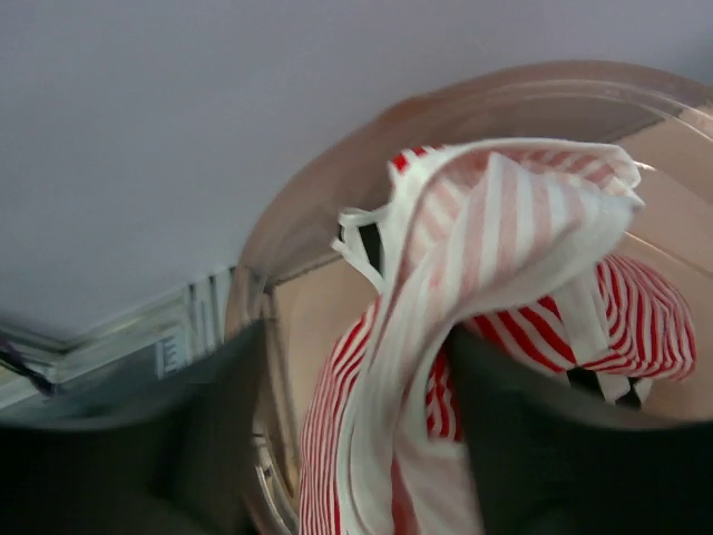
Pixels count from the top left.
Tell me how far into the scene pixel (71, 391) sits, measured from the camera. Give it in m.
0.537 meters
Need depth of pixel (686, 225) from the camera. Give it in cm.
34.4 centimeters
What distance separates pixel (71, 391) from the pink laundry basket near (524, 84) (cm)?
61.2 centimeters
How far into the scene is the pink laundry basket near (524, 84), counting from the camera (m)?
0.375 meters
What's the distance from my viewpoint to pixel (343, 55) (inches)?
13.4 inches
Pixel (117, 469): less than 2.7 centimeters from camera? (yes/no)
No
